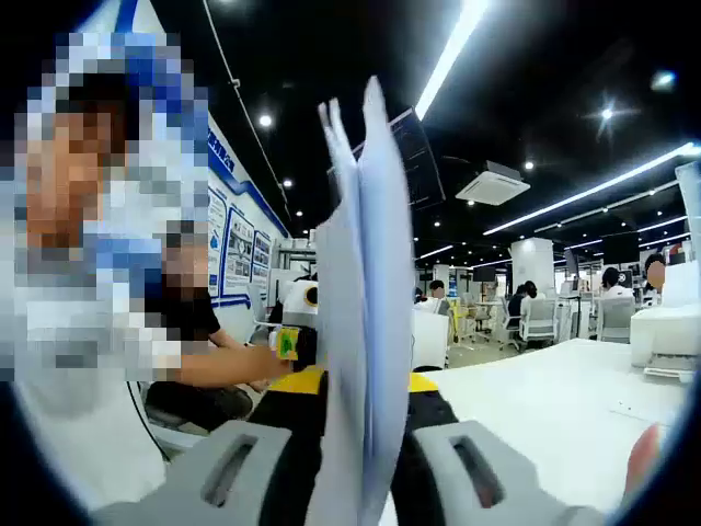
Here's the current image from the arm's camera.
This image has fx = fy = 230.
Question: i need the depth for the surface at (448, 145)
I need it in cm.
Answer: 253.5 cm

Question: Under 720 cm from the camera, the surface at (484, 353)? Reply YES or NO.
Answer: YES

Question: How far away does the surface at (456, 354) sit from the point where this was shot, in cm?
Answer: 316.6 cm

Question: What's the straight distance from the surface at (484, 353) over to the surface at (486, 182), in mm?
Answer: 2623 mm

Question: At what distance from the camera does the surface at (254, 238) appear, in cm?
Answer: 342.3 cm

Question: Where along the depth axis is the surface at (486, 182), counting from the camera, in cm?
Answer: 273.3 cm

